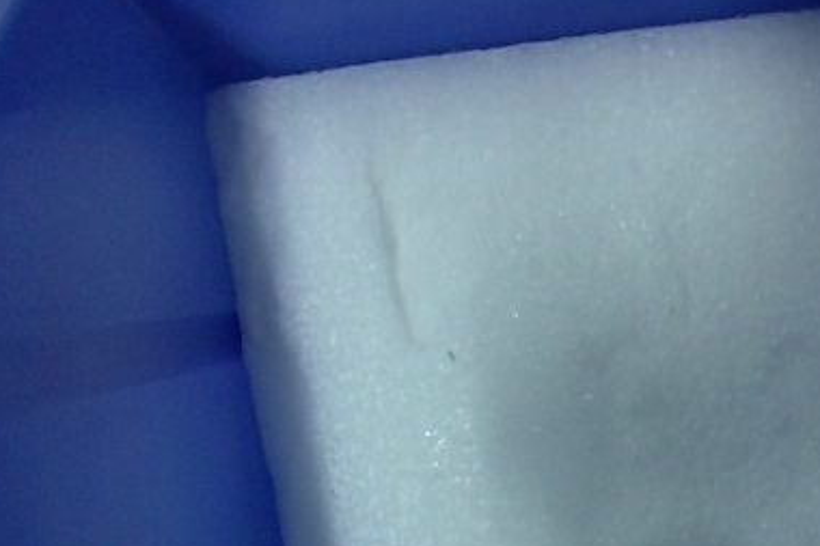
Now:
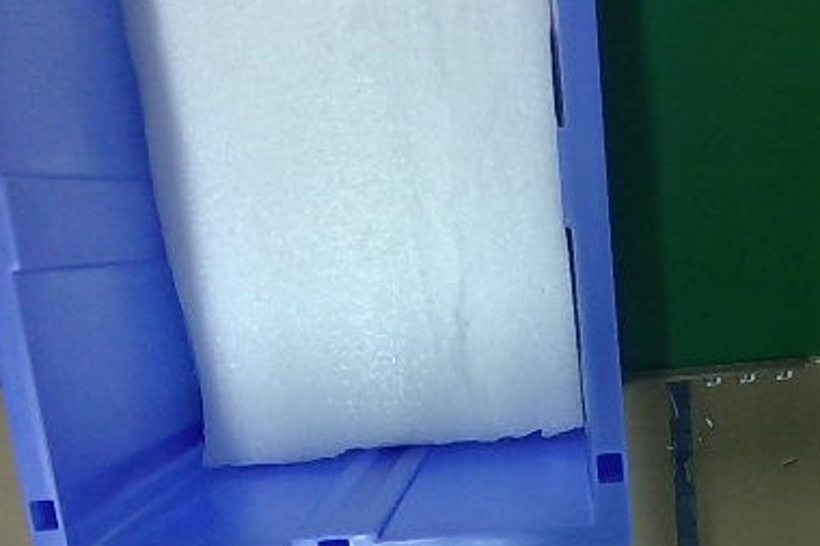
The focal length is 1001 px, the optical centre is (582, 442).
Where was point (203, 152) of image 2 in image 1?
out of view
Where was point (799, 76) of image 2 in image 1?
out of view
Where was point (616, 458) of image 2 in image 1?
out of view
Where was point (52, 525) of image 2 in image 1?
out of view
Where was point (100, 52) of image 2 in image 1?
[216, 477]
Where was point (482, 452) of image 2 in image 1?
out of view
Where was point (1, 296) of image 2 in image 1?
out of view
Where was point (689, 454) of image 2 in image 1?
out of view
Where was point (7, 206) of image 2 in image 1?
out of view
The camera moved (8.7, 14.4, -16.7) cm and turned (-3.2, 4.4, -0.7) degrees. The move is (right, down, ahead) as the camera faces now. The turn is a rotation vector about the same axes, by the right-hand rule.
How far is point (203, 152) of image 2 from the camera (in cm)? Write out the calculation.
In image 1: out of view, so can't triangulate
Depth by eye ≈ 40.8 cm
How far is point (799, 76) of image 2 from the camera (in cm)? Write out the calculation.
In image 1: out of view, so can't triangulate
Depth by eye ≈ 37.2 cm
